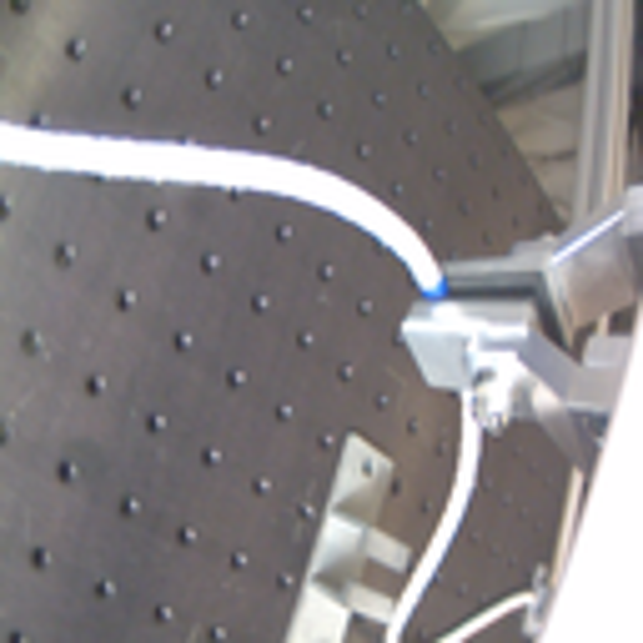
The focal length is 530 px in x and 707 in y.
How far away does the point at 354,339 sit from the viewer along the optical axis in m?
0.241

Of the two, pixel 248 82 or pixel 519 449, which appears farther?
pixel 519 449

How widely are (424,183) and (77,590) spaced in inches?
8.42

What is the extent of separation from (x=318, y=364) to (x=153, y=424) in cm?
7.5

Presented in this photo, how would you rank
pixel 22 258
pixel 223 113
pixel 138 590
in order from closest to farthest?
1. pixel 22 258
2. pixel 138 590
3. pixel 223 113

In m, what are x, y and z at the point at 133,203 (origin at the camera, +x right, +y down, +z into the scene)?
(-0.066, -0.033, 0.181)

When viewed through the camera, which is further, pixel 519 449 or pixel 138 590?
pixel 519 449

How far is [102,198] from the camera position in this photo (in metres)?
0.174

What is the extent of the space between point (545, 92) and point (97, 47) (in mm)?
736

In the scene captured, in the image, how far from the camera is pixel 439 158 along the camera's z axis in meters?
0.278

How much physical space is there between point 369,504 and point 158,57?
0.560 ft

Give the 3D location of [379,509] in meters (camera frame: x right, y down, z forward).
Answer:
(0.029, 0.066, 0.250)

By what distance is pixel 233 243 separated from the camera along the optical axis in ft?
0.673

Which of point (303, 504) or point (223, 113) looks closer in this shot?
point (223, 113)

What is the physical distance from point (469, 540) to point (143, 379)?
0.665ft

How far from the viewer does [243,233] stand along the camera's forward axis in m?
0.208

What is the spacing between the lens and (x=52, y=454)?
0.163 meters

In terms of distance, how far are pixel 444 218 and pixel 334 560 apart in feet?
0.475

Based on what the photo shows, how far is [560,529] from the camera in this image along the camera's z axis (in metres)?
0.366

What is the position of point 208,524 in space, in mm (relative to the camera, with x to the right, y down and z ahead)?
(-42, 57, 197)

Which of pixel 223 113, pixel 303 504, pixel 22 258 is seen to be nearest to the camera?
pixel 22 258

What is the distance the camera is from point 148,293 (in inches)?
7.25

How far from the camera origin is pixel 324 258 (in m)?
0.231
